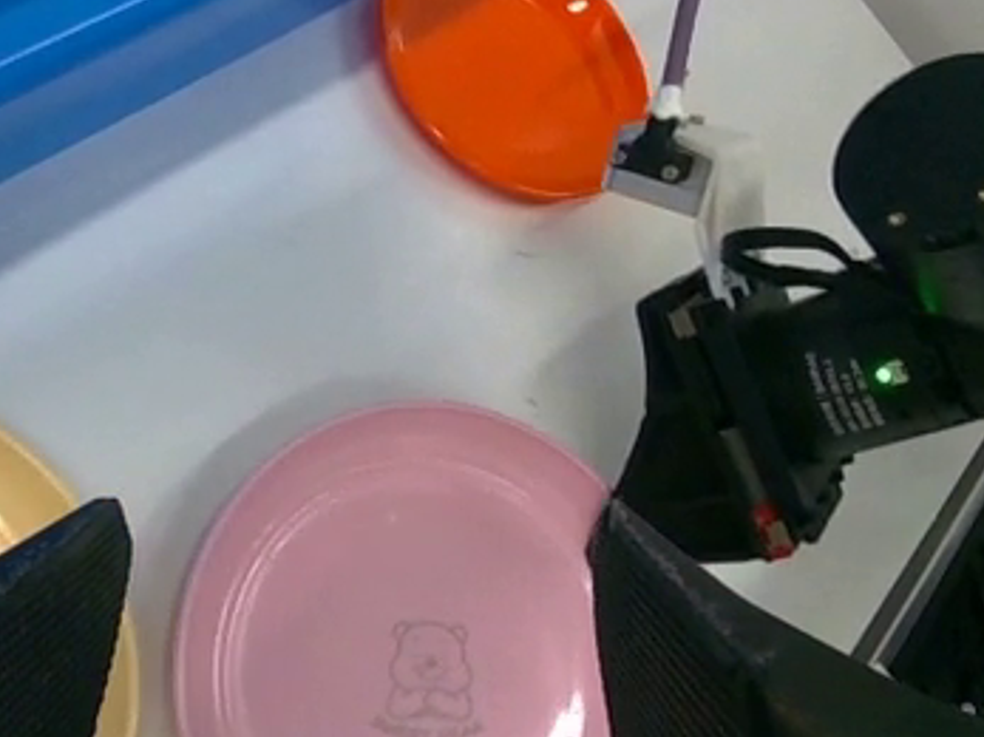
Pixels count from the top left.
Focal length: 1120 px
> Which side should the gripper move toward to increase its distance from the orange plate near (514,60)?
Left
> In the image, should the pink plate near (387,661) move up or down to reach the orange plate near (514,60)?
Up
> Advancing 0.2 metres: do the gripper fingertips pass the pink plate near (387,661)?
Yes
